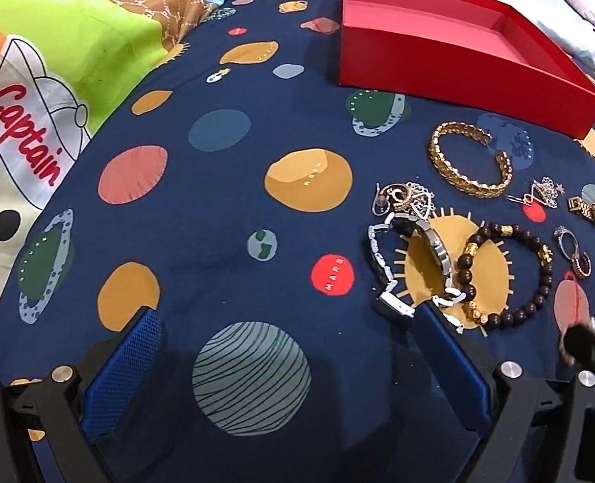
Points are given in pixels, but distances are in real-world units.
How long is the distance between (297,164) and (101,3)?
250mm

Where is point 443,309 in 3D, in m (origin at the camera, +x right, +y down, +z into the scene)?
(0.066, 0.032, 0.131)

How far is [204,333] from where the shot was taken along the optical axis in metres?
0.125

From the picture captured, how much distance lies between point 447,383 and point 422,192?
0.345 feet

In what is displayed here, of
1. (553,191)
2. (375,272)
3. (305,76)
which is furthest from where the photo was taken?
(305,76)

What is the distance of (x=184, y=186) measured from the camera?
16.5 cm

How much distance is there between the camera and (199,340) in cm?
12.4

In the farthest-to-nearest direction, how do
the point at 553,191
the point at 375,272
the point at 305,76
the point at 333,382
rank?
the point at 305,76 > the point at 553,191 > the point at 375,272 > the point at 333,382

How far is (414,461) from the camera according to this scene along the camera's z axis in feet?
0.322

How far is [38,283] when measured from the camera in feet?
0.435

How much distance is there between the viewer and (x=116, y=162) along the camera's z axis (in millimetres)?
176

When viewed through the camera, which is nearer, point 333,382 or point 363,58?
point 333,382

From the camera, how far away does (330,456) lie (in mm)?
101

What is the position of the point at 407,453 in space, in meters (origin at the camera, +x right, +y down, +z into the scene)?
(0.045, 0.086, 0.101)

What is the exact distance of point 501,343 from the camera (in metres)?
0.121

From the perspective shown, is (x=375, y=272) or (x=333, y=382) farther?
(x=375, y=272)

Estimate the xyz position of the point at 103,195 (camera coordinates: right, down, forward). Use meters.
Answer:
(-0.117, -0.026, 0.163)

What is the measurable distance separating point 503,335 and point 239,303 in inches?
4.93

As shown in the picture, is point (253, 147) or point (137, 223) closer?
point (137, 223)

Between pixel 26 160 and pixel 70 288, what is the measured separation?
0.358ft

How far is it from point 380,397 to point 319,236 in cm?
7.8

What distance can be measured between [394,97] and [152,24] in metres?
0.242

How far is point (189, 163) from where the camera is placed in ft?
0.568
